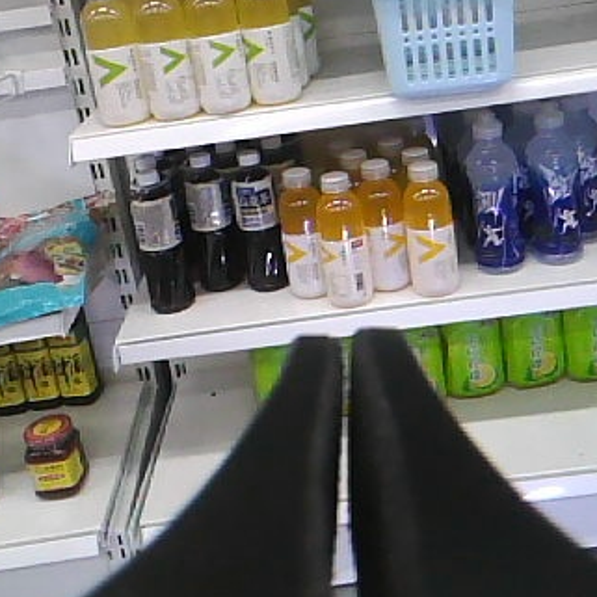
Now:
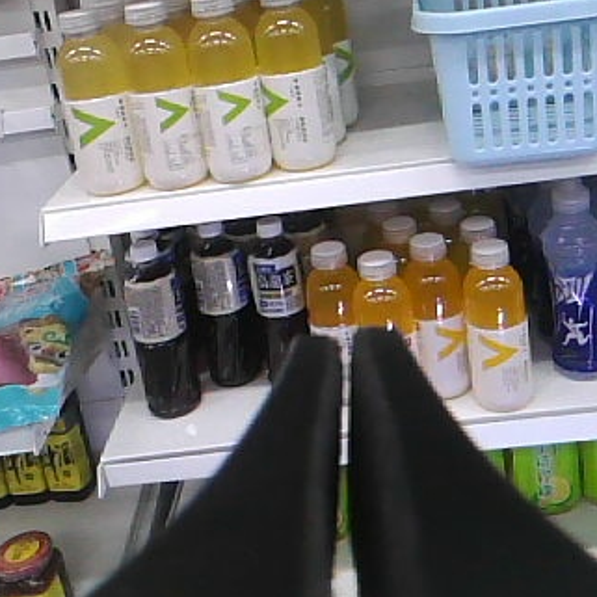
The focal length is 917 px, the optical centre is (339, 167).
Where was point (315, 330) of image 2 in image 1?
[286, 238]
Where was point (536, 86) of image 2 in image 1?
[452, 33]
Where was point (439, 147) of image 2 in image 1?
[382, 87]
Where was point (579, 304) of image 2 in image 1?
[494, 213]
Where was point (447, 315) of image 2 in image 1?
[390, 223]
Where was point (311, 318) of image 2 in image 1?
[283, 230]
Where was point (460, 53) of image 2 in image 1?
[394, 8]
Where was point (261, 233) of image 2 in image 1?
[242, 163]
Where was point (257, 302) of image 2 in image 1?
[239, 219]
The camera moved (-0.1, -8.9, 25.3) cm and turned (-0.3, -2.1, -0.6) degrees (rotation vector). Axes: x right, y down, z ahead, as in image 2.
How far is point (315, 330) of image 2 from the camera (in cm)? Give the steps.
In image 1: (286, 238)
Lens distortion: small
With the camera's turn undone = (286, 238) rotated by (0.3, 2.1, 0.6) degrees = (319, 233)
Shift in y = 233 − 330 = -97 px
Pixels from centre = 233 − 167 = 66 px
Depth = (focal length × move down − pixels from centre × move ahead) / shift = (917 × (-8.9) − 66 × 25.3) / (-97) = (-8161.3 − 1669.8) / (-97) = -9831.1 / (-97) = 101.4 cm
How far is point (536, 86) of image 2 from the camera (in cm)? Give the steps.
In image 1: (452, 33)
Lens distortion: small
With the camera's turn undone = (452, 33) rotated by (0.3, 2.1, 0.6) degrees = (488, 29)
Shift in y = 29 − 86 = -57 px
Pixels from centre = 29 − 167 = -138 px
Depth = (focal length × move down − pixels from centre × move ahead) / shift = (917 × (-8.9) − (-138) × 25.3) / (-57) = (-8161.3 − (-3491.4)) / (-57) = -4669.9 / (-57) = 81.9 cm
